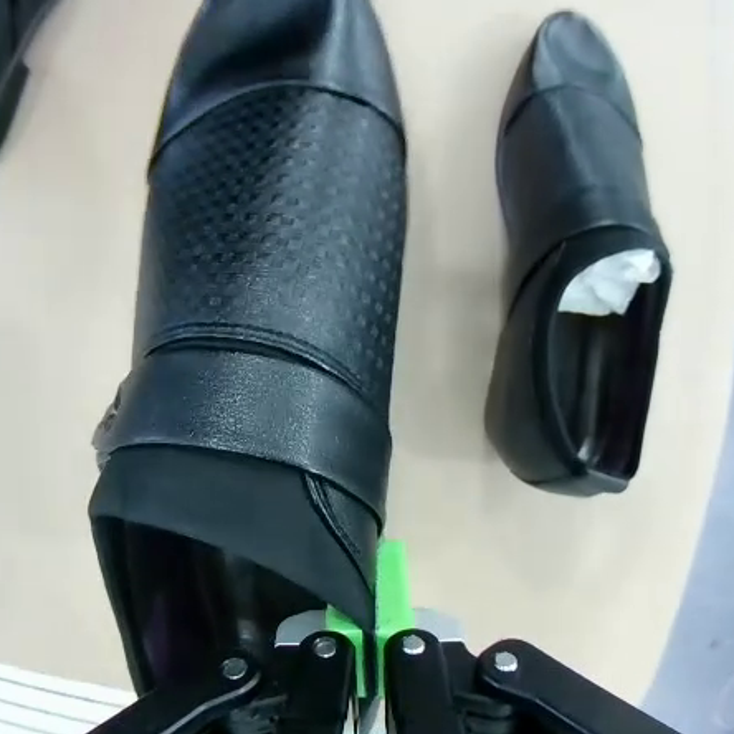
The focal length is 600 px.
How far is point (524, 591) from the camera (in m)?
0.37
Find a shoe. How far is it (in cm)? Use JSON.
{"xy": [572, 376], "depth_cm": 31.2}
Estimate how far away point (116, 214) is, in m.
0.31
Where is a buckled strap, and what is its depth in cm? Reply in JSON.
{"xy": [220, 400], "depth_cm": 11.8}
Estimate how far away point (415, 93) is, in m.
0.31
